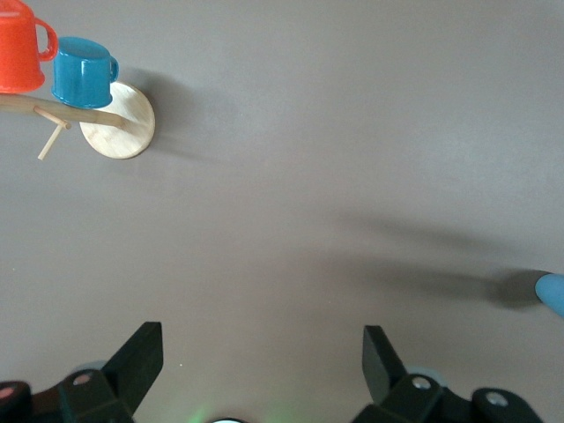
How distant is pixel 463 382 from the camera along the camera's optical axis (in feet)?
2.204

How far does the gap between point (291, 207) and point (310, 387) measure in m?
0.370

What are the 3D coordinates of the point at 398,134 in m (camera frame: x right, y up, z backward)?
(0.197, 0.140, -0.589)

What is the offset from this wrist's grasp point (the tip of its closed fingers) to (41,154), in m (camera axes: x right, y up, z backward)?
(-0.312, 0.143, -0.284)

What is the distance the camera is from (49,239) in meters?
0.646

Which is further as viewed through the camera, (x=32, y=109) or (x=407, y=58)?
(x=407, y=58)

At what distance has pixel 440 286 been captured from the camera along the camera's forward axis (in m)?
0.637

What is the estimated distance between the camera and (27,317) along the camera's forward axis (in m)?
0.677

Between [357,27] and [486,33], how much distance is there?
0.694ft

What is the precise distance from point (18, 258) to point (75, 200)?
0.169 meters

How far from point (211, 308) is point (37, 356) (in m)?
0.382

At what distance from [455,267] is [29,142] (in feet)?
2.664

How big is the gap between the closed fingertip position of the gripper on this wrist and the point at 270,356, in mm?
557

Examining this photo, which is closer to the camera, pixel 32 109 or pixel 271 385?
pixel 32 109

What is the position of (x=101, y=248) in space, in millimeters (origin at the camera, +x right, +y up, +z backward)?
(-348, -62, -646)

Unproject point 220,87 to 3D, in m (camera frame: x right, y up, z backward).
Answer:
(-0.110, 0.219, -0.584)

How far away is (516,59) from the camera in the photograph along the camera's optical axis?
22.05 inches

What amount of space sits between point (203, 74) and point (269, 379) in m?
0.591

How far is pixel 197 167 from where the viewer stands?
2.006 feet

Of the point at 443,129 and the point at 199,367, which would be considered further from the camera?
the point at 199,367

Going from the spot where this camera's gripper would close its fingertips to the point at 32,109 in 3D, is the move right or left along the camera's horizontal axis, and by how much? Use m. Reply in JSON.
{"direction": "left", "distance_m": 0.281}

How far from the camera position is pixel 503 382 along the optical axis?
26.31 inches

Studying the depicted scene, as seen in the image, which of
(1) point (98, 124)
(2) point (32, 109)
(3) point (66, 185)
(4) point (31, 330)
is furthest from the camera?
(4) point (31, 330)

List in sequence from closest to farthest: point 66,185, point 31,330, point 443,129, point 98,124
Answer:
1. point 98,124
2. point 443,129
3. point 66,185
4. point 31,330

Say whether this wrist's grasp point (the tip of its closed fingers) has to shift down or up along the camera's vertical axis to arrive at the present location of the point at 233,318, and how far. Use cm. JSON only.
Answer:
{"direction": "down", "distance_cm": 13.9}

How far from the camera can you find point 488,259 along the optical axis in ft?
2.048

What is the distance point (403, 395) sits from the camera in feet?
0.353
